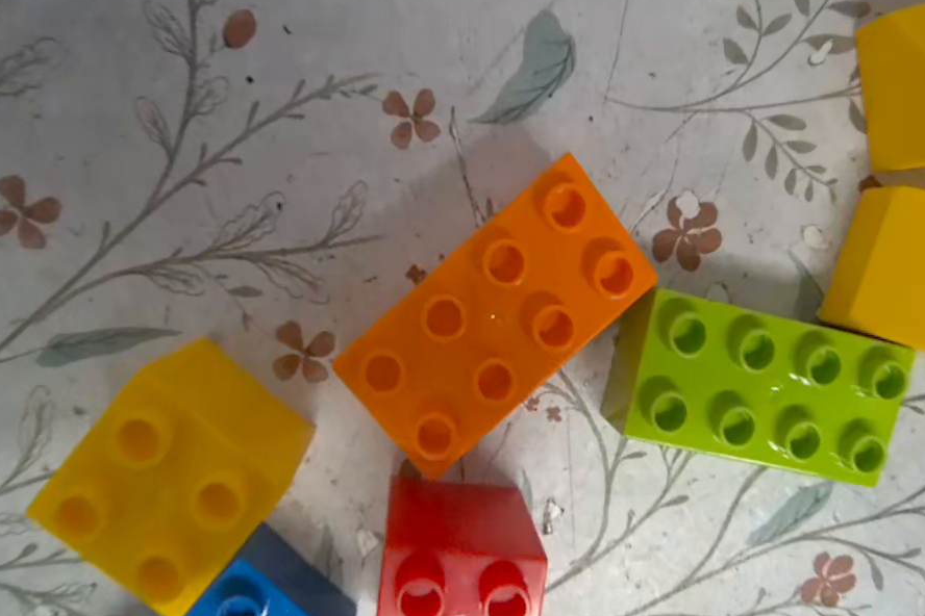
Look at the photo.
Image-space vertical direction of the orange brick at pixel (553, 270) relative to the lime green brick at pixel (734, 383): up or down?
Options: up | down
up
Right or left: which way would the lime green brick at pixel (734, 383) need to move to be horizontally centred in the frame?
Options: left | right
left
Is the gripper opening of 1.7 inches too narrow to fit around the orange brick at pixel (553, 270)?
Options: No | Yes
No
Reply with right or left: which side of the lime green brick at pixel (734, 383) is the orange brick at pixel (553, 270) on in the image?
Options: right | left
left
